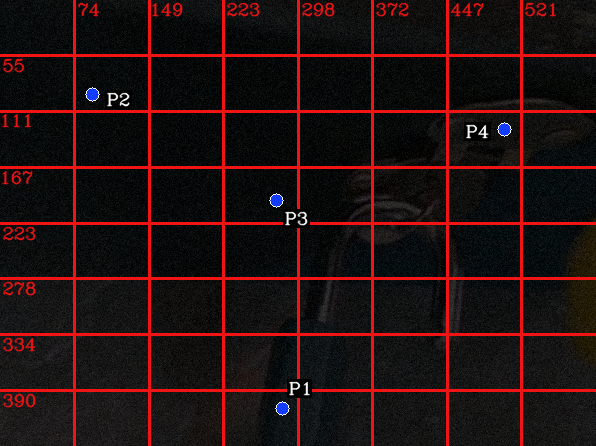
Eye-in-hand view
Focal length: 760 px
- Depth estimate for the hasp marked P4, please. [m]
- About 0.095 metres
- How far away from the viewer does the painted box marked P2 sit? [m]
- About 0.080 metres
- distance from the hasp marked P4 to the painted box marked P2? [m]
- About 0.049 metres
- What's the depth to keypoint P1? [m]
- About 0.091 metres
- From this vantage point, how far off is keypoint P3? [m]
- About 0.110 metres
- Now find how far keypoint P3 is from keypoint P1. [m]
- About 0.032 metres
